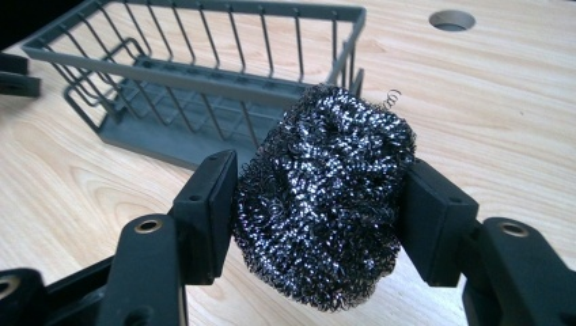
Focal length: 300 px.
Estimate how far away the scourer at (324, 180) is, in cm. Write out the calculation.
Real size ≈ 6.1 cm
Opposite edges: (304, 301), (340, 89)
Size in the image = sqrt((340 - 304)^2 + (301 - 89)^2) = 215 px
Distance from the camera = focal length * real size / size in the image = 300 * 6.1 / 215 = 8.5 cm
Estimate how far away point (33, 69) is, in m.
0.400
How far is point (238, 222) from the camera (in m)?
0.087
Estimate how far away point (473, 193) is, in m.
0.208
